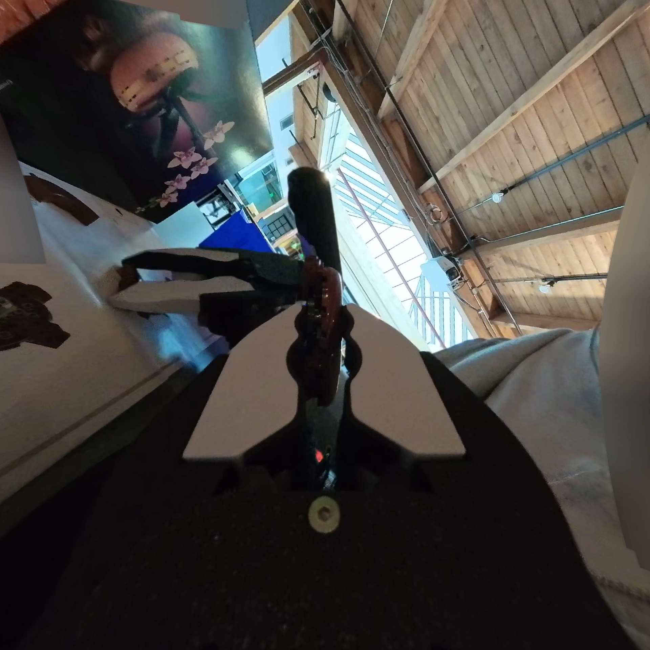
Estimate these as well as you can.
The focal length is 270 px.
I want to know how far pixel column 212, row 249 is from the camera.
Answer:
25.7 cm
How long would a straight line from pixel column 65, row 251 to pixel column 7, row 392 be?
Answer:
11.3 cm
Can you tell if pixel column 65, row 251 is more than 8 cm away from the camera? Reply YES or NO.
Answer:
YES
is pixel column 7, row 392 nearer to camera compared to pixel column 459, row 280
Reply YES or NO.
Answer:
YES
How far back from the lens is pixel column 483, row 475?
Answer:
5.9 cm
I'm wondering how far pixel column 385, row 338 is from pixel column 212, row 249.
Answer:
21.5 cm
